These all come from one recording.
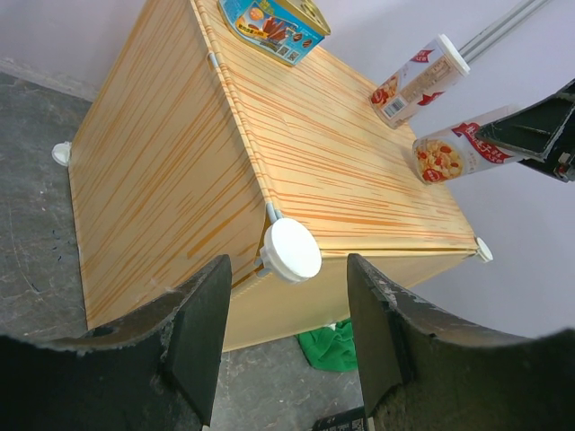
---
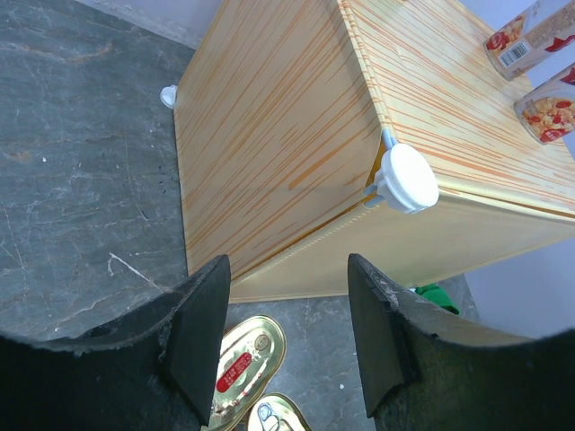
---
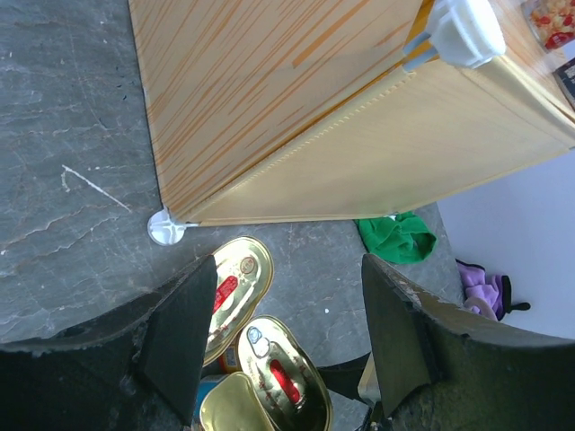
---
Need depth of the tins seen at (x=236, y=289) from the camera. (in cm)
The depth is 34.1 cm.
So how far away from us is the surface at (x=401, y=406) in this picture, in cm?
The surface at (x=401, y=406) sits about 9.4 cm away.
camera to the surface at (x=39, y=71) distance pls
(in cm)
31.8 cm or so.
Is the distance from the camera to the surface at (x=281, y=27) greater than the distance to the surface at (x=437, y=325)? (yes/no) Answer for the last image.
Yes
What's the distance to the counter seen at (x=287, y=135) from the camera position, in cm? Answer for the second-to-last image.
That's 26.6 cm.
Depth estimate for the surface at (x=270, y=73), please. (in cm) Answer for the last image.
Estimated at 22.5 cm.
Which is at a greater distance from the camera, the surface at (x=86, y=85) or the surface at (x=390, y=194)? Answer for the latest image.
The surface at (x=390, y=194) is the farther one.
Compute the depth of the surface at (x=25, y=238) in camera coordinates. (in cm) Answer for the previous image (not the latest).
Approximately 33.1 cm.
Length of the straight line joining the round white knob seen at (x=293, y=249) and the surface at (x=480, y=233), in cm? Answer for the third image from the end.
Somewhere around 74.0 cm.
